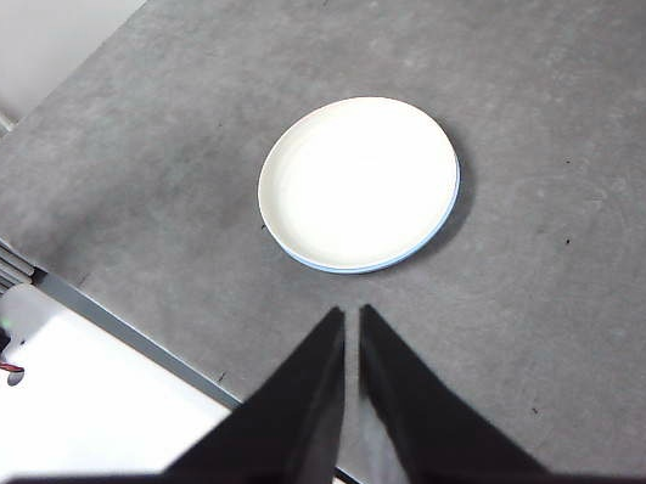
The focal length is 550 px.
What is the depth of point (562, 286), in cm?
45.3
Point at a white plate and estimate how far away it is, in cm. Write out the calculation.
Pixel: (359, 179)
Edges: (289, 253), (426, 116)
Apparent size = √((426 - 289)² + (253 - 116)²) = 194 px
True size ≈ 19.6 cm
Distance from the camera = focal length · true size / apparent size = 550 · 19.6 / 194 = 55.6 cm
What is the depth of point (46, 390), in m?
0.531
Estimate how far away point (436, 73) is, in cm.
63.0
